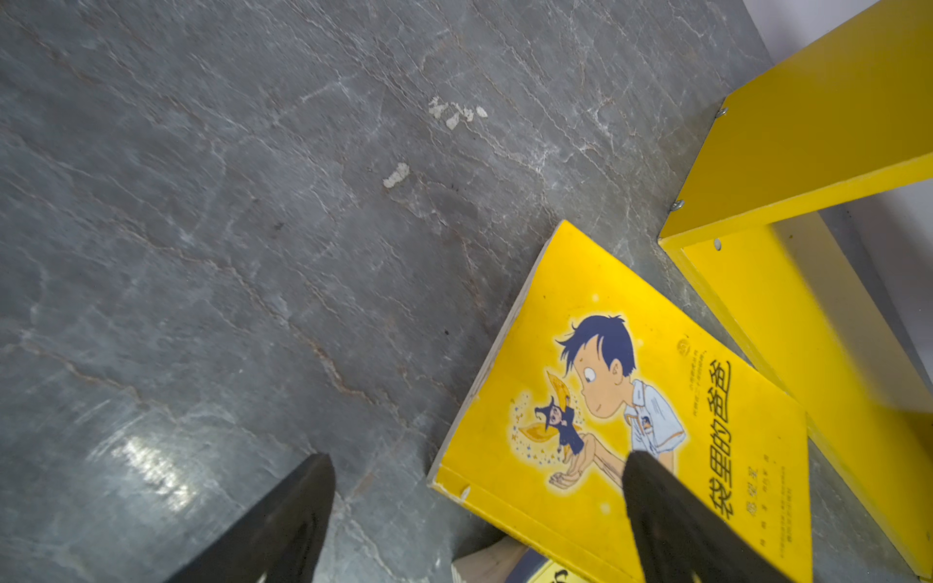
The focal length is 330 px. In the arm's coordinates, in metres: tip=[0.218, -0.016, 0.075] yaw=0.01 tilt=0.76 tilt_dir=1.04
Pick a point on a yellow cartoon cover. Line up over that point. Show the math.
Yellow cartoon cover: pixel (604, 377)
Spot straight below the gripper: (404, 425)
Error right in the image ≈ 0.104 m
Error up in the image ≈ 0.018 m
Image right, in the arm's axes = (cos(yaw), sin(yaw)) = (cos(0.01), sin(0.01)) = (1.000, 0.010)
Image up, in the arm's axes = (-sin(yaw), cos(yaw)) = (-0.010, 1.000)
Move = error right * image right + error up * image up = 0.104 * (1.000, 0.010) + 0.018 * (-0.010, 1.000) = (0.104, 0.019) m
New position = tip + move = (0.218, -0.016) + (0.104, 0.019) = (0.322, 0.003) m
Length of the move = sqrt(0.104^2 + 0.019^2) = 0.106 m
Lined up before the move (within 0.02 m)? 0.106 >= 0.02, so no
